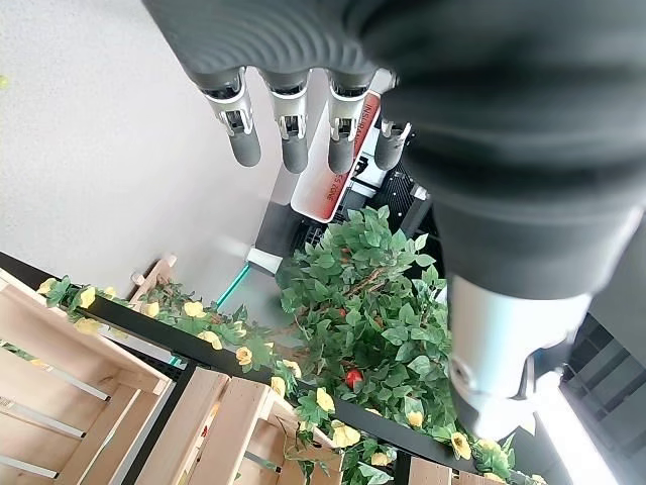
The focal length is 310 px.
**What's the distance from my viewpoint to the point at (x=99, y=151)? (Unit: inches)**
It's 34.1 in away.

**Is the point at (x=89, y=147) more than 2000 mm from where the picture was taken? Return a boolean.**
False

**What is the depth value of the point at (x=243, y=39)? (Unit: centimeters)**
The camera is 7.4 cm from the point at (x=243, y=39).

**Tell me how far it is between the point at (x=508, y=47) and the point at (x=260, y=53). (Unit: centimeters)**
Just about 5.6 cm.

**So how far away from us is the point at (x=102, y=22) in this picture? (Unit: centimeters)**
I'd say 74.0 cm.

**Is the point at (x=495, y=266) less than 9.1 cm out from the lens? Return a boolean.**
True

